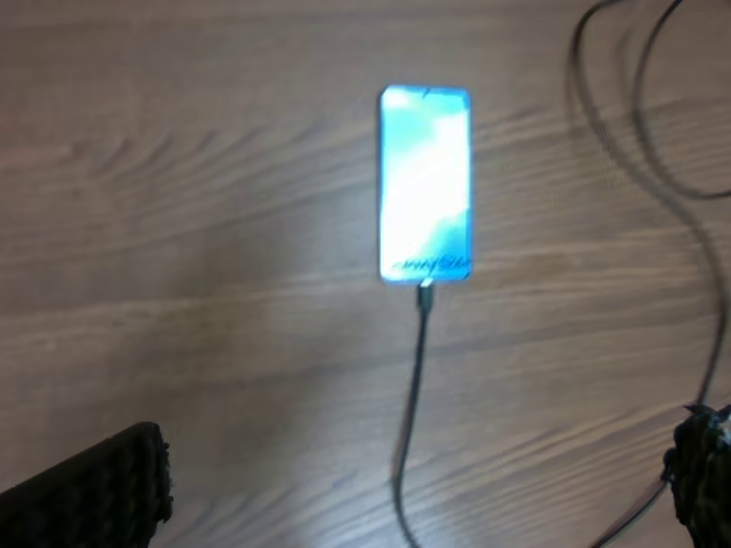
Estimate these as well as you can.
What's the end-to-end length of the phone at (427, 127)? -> 6.3 inches
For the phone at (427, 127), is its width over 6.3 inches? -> No
